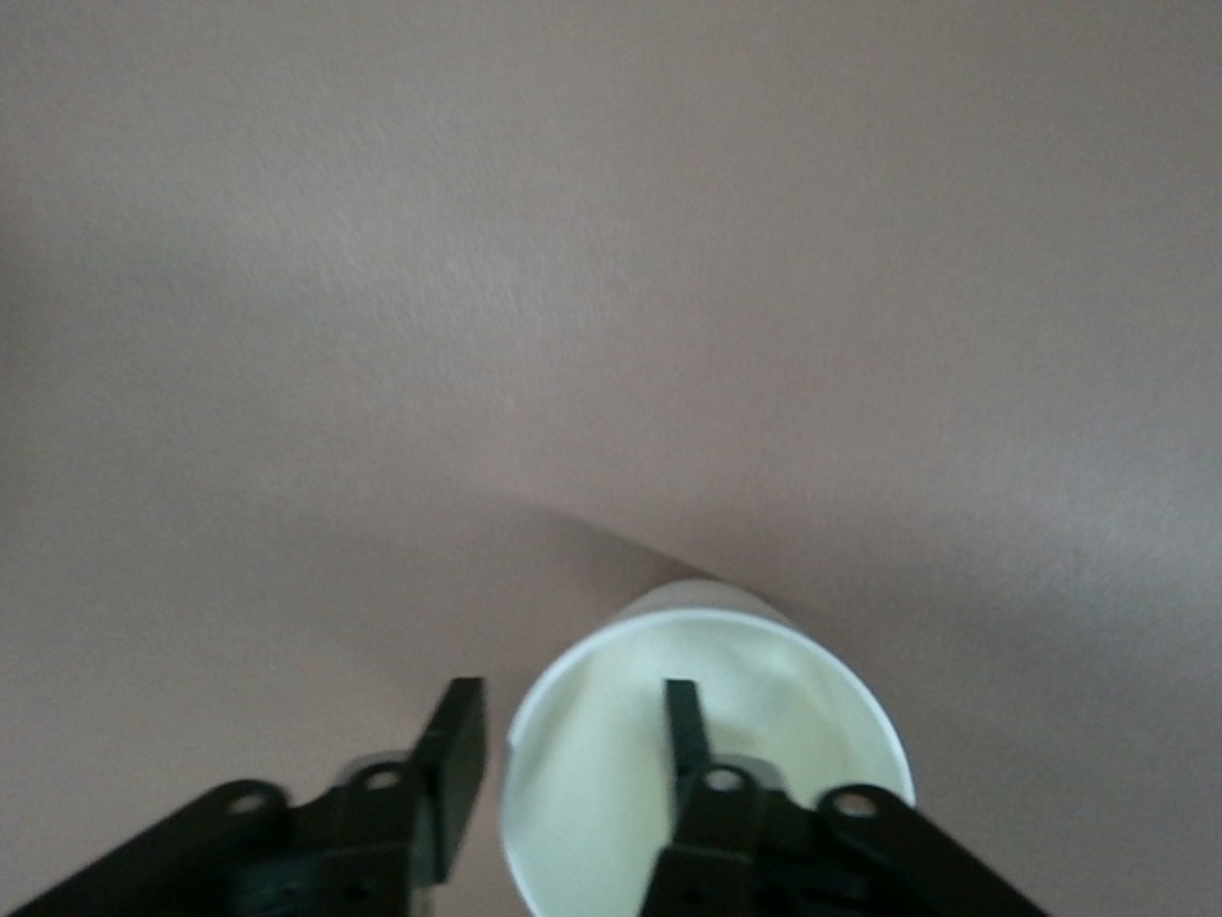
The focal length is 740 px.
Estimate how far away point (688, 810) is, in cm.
11.2
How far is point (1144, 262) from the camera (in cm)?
20.2
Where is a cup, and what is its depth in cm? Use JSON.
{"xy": [587, 812], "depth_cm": 16.3}
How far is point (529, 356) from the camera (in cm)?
21.7
